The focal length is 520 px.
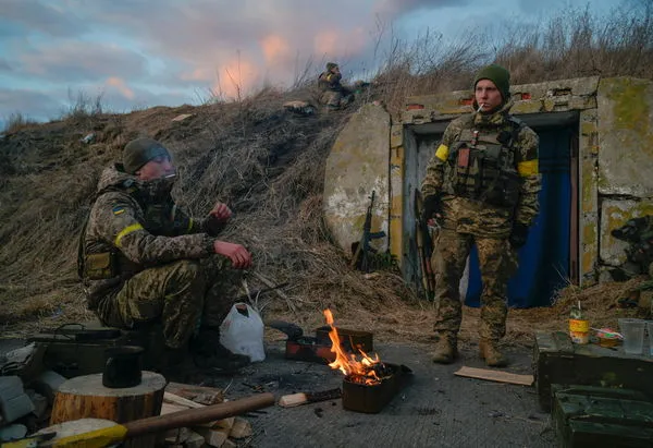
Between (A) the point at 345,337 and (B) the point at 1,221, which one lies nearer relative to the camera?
(A) the point at 345,337

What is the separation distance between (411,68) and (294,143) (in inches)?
98.7

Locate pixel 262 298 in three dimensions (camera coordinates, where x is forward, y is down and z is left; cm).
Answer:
(691, 98, 84)

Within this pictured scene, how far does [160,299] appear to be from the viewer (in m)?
3.58

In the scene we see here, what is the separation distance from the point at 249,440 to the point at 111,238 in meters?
1.65

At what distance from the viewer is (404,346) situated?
529 cm

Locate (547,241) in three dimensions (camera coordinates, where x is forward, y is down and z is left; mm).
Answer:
(7402, 247, -3142)

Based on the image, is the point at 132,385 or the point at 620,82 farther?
the point at 620,82

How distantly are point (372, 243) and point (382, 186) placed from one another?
33.6 inches

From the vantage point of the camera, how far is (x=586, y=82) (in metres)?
6.42

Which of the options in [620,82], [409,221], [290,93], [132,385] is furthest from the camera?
[290,93]

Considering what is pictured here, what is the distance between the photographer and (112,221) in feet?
11.6

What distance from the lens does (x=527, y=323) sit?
6.19 meters

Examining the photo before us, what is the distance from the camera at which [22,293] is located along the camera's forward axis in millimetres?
7340

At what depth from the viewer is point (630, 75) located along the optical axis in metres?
6.94

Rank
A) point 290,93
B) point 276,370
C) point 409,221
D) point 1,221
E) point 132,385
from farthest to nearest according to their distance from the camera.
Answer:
point 290,93 → point 1,221 → point 409,221 → point 276,370 → point 132,385

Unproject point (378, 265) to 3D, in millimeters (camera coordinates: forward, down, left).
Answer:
(7609, 603, -754)

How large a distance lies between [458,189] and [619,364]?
1872 millimetres

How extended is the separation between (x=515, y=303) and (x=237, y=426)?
573cm

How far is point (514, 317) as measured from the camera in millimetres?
6582

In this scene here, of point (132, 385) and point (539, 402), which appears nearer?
point (132, 385)

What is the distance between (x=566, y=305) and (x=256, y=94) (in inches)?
334

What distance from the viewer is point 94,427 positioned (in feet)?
6.92
